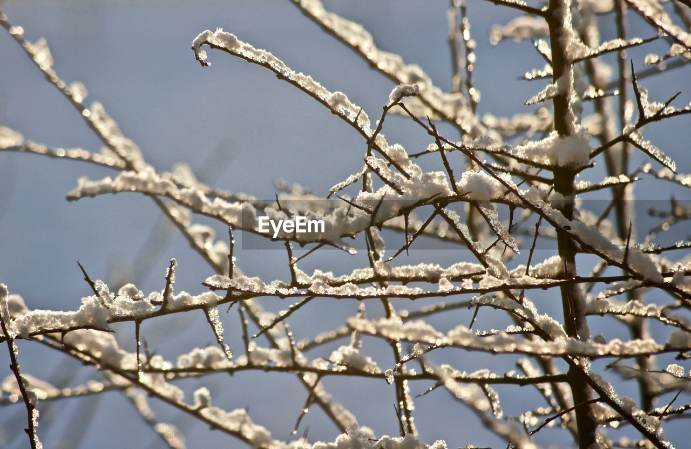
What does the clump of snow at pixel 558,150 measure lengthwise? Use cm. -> 5.5
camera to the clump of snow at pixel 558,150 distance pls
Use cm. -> 46.7
